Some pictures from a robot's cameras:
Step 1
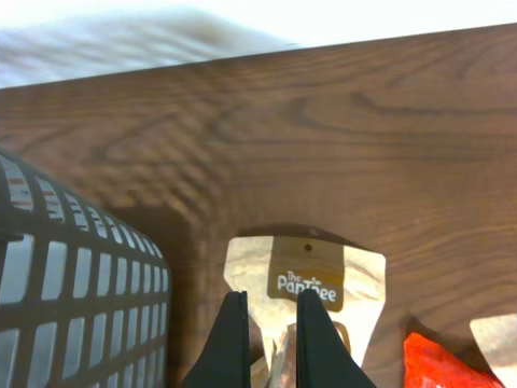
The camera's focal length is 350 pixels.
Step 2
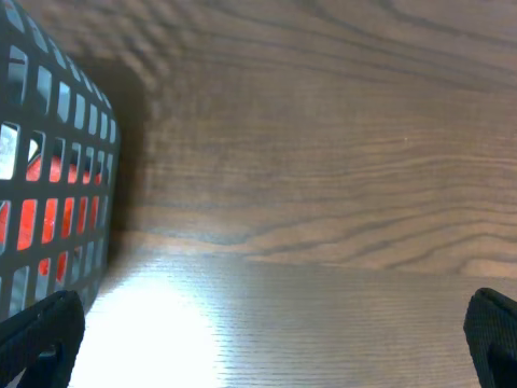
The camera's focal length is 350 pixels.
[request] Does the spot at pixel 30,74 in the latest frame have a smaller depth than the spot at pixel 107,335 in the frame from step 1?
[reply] yes
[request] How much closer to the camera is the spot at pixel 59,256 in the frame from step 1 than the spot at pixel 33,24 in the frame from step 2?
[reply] 2.5 centimeters
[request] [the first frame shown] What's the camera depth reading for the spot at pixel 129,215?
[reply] 39.0 centimeters
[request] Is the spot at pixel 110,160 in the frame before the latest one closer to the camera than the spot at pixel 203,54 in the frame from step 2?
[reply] no
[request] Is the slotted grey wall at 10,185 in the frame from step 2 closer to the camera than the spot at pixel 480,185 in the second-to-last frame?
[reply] yes
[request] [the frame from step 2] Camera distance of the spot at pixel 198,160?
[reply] 35.2 centimeters
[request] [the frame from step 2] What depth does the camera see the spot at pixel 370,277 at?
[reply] 34.9 centimeters
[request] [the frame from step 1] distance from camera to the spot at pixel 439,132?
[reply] 35.9 centimeters
